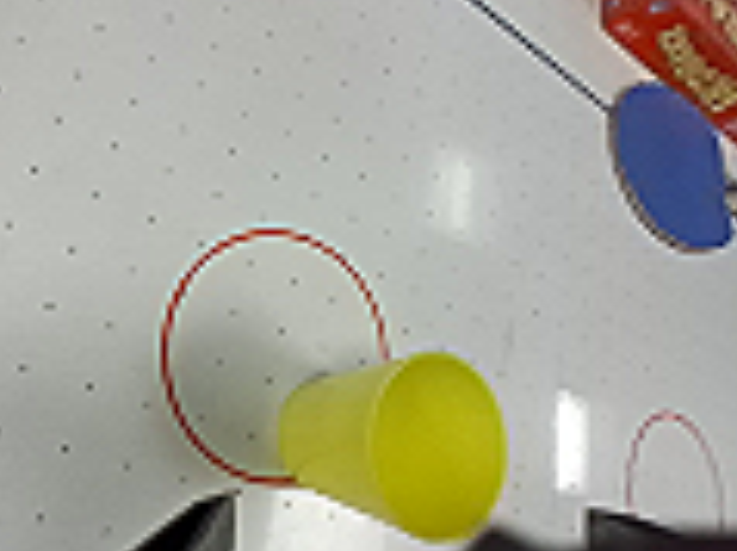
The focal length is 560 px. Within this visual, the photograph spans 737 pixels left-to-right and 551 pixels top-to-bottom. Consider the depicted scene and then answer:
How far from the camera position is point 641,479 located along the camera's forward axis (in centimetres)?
43.1

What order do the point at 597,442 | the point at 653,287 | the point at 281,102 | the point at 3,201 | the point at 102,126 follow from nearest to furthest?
the point at 3,201, the point at 102,126, the point at 281,102, the point at 597,442, the point at 653,287

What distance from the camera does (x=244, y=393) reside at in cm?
26.1

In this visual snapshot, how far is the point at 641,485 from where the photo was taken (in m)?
0.429

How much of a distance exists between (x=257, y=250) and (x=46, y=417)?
12.1 cm

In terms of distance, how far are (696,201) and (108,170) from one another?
510 millimetres

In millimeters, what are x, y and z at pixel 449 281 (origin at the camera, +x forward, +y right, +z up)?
(357, 49, -4)

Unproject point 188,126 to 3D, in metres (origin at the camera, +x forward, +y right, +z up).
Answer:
(0.272, -0.089, 0.074)

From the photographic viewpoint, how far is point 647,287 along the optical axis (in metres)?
0.490

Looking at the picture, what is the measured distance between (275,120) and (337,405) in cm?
16.2

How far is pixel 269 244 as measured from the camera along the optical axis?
0.937 ft

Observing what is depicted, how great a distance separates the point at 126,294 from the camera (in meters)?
0.237

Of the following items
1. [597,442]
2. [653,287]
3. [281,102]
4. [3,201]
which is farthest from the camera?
[653,287]

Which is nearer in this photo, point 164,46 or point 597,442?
point 164,46

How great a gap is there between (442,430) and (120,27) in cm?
24.5

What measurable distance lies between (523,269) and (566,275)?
0.152 ft

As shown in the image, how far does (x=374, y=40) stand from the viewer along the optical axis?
0.362 meters

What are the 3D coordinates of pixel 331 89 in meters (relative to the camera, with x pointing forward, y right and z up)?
(0.332, -0.022, 0.110)

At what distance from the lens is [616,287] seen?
0.463 meters

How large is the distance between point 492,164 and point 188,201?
226mm

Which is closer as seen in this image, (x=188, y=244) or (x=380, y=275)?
(x=188, y=244)

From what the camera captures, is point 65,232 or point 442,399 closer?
point 65,232

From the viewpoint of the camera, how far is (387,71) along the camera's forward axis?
1.188ft
